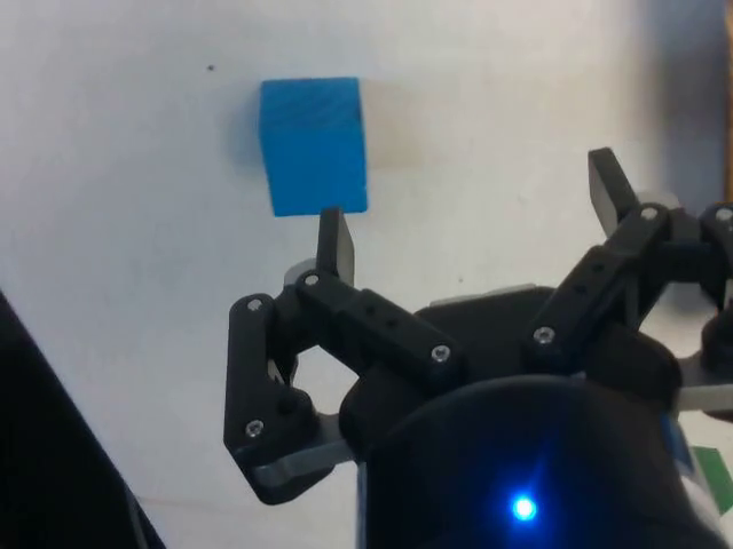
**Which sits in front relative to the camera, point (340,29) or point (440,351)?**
The closer one is point (440,351).

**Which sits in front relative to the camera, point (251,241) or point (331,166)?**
The closer one is point (331,166).

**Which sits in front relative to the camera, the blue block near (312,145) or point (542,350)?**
The closer one is point (542,350).

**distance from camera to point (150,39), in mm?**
It's 336 millimetres away.

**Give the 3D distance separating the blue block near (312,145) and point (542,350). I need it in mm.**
~216 millimetres

